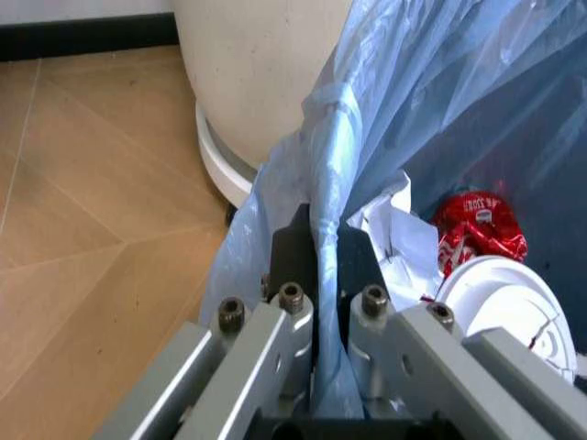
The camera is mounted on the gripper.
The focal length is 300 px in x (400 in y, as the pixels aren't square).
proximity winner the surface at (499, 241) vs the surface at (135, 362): The surface at (499, 241).
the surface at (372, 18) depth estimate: 12.8 centimeters.
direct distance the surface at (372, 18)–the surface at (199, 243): 47.0 centimeters.
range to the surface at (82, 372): 43.4 centimeters.
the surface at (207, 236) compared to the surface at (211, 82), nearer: The surface at (211, 82).
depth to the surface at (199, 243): 54.1 centimeters.
